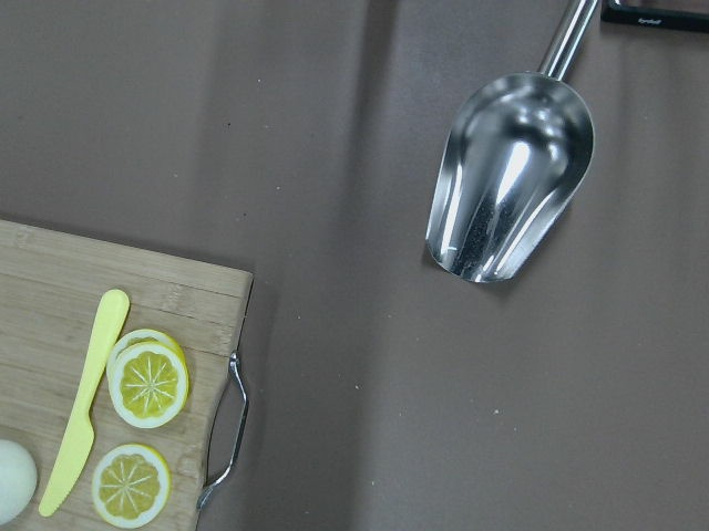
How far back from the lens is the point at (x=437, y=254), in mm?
374 mm
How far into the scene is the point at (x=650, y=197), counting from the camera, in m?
0.380 m
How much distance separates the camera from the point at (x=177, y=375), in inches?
14.4 in
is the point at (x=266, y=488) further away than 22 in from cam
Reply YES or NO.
NO
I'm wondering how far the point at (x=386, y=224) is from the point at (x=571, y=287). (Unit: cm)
14.5 cm
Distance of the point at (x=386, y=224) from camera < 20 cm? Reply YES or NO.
NO
